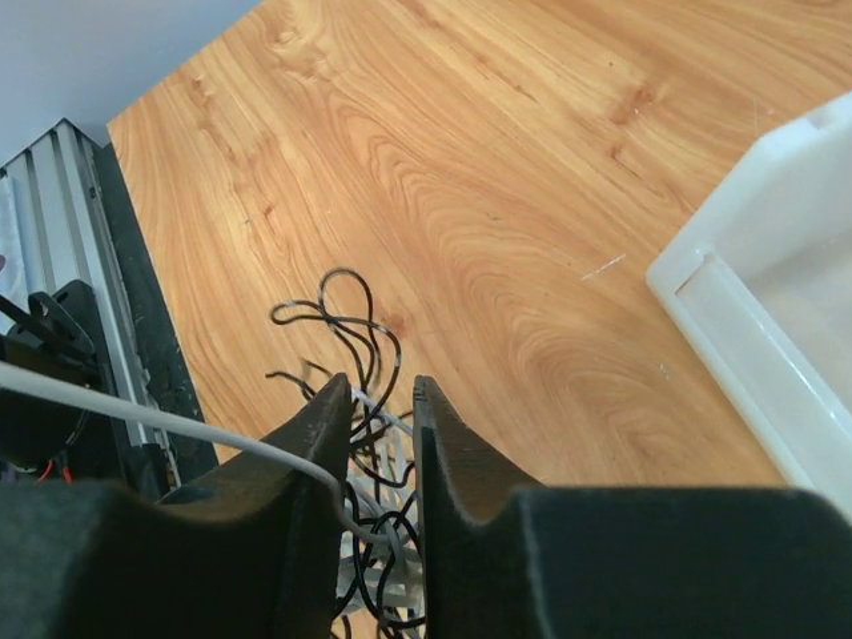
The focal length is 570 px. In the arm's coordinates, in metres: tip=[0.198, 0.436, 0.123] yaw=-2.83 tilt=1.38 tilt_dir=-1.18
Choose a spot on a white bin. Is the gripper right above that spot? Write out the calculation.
White bin: at (814, 273)
Where the gripper would land: (488, 482)
Error right in the picture: about 0.138 m
Error up in the picture: about 0.070 m
Picture right, in the arm's axes = (cos(yaw), sin(yaw)) = (cos(-2.83), sin(-2.83)) = (-0.952, -0.307)
Picture up, in the arm's axes = (-sin(yaw), cos(yaw)) = (0.307, -0.952)
Move = error right * picture right + error up * picture up = 0.138 * (-0.952, -0.307) + 0.070 * (0.307, -0.952) = (-0.110, -0.109) m
Goal = tip + move = (0.198, 0.436) + (-0.110, -0.109) = (0.088, 0.327) m
Distance to move = sqrt((-0.110)^2 + (-0.109)^2) = 0.155 m
Lined up (within 0.02 m)? 0.155 >= 0.02, so no
